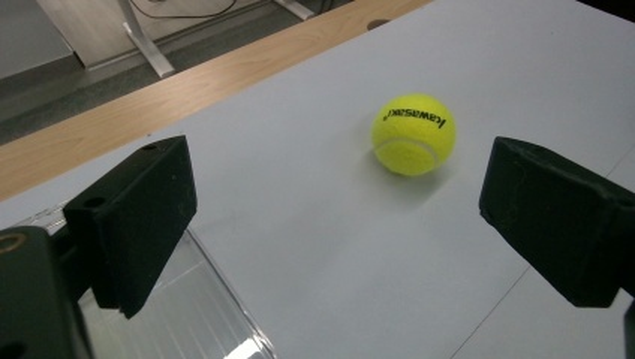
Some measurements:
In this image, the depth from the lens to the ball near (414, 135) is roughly 24 cm.
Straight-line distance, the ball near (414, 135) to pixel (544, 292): 14 cm.
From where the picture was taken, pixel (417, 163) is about 25 cm away.
